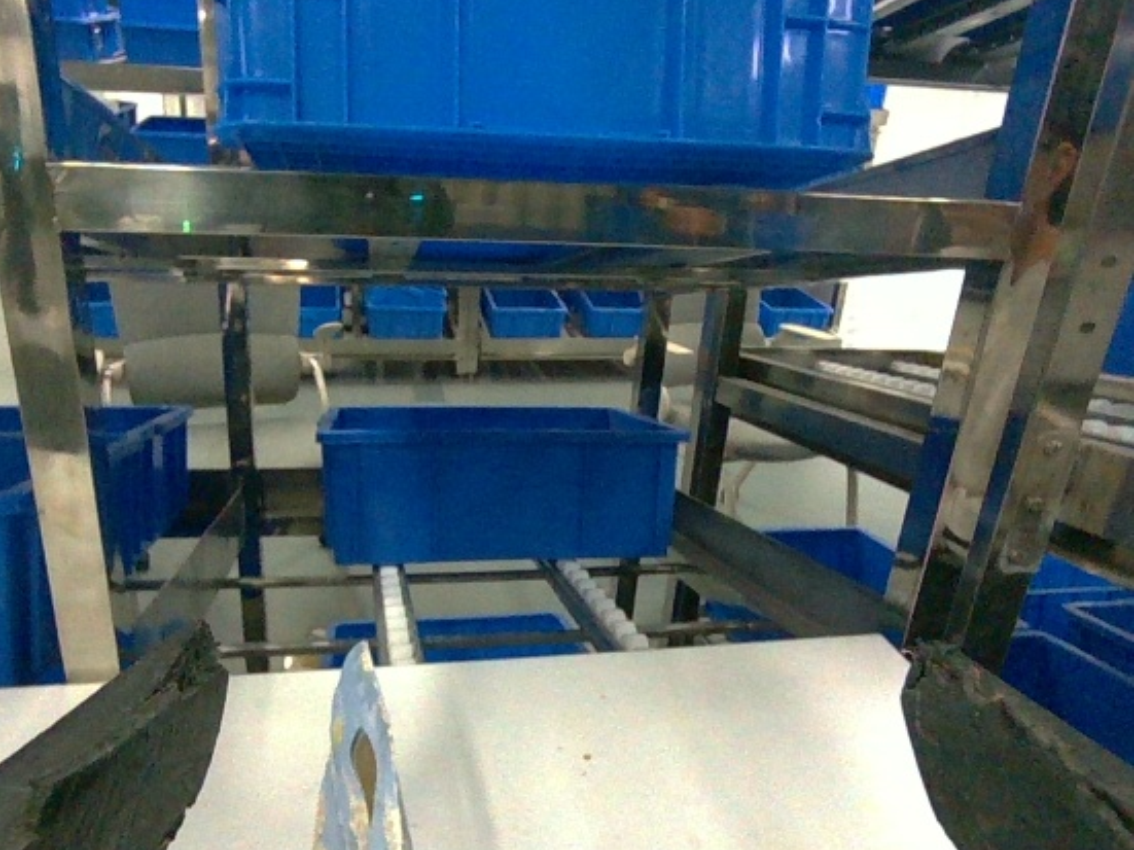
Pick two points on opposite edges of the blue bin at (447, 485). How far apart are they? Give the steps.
Actual span ≈ 42.1 cm
Edge pixels: (324, 485), (674, 485)
Span in pixels = 674 - 324 = 350 px
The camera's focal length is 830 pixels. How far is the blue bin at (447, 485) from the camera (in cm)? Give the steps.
Depth = focal length * actual span / span in pixels = 830 * 42.1 / 350 = 99.8 cm
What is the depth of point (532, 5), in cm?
49.7
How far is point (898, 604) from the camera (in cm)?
74.7
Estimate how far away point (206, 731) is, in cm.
9.6
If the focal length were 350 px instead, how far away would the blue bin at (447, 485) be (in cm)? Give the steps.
Depth = focal length * actual span / span in pixels = 350 * 42.1 / 350 = 42.1 cm
